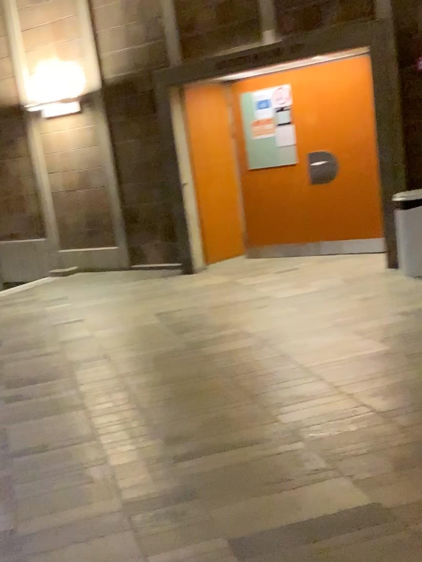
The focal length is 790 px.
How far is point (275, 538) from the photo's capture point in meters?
2.80

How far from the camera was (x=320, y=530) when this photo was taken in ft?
9.20

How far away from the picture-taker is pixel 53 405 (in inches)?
183

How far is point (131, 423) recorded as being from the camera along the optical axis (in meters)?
4.15

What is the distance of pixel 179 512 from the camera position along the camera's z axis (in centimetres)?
310

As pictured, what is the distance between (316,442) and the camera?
3.61 m

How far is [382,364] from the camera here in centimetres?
457

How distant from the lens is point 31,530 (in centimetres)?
310

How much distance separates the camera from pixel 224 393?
442cm
